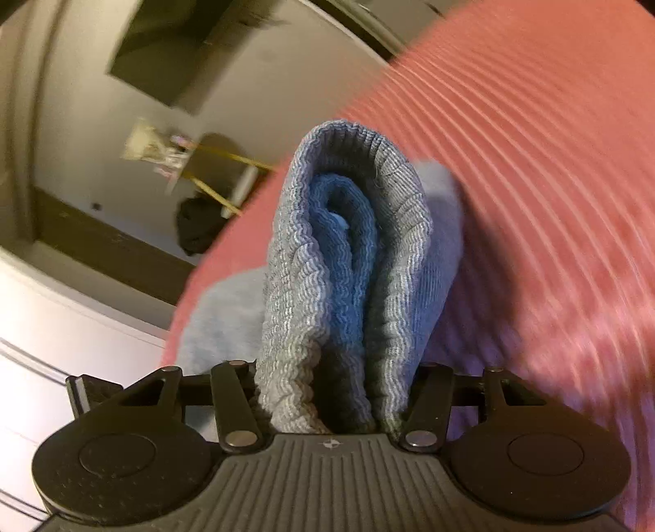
Input: Find the distance between the surface at (579, 400) and the camera. In meters, please. Number only.
Output: 0.104
Input: depth check: the surface at (194, 260) beyond the dark flat screen near (180, 54)?
Output: Yes.
Input: What's the z-distance of the red bed near (552, 183) from the camera? In meters, please. Number only.
Output: 0.152
Input: distance from camera to the surface at (157, 119)? In meters, please. Number only.
Output: 1.557
Input: Does the surface at (70, 268) appear closer to the camera than the surface at (534, 237) in this picture?
Output: No.
Input: Distance of the dark flat screen near (180, 54) relative to the red bed near (552, 183)? In meters, please. Number only.
Output: 1.859
Input: What's the distance from my viewpoint to the surface at (222, 213)? In meters, please. Number only.
Output: 1.906
